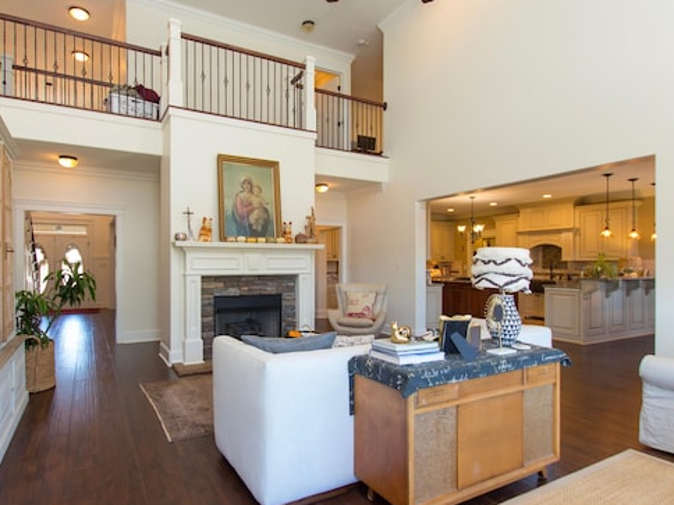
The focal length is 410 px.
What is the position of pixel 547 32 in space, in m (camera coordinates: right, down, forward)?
(2.35, -2.48, 4.98)

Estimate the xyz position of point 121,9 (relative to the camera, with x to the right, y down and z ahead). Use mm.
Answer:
(-3427, -3865, 6329)

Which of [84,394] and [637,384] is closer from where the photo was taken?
[84,394]

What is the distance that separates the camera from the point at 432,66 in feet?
21.1

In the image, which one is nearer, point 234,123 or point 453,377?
point 453,377

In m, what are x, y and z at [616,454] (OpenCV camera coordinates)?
(1.81, 1.32, 2.86)

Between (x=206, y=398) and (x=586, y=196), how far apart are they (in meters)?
9.18

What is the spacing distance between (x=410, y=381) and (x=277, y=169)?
4.41 m

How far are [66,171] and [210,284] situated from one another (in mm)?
3002

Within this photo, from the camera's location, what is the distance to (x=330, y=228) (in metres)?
8.85

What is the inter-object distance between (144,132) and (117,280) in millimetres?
2431

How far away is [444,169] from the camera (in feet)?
20.4

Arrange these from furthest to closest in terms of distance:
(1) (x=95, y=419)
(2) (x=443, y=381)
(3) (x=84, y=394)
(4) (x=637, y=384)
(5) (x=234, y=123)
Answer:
1. (5) (x=234, y=123)
2. (4) (x=637, y=384)
3. (3) (x=84, y=394)
4. (1) (x=95, y=419)
5. (2) (x=443, y=381)

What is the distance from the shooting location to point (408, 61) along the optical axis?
270 inches

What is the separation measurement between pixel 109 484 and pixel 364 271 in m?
6.03

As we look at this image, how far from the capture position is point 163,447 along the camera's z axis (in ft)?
8.83

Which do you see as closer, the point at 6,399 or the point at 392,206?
the point at 6,399

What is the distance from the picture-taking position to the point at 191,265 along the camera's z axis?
196 inches

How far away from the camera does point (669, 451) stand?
2886mm

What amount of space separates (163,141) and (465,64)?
4220 mm

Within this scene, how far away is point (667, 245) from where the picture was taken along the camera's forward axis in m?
4.07

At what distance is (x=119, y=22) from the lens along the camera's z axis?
665cm

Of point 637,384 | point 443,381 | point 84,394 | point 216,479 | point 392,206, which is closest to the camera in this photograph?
point 443,381
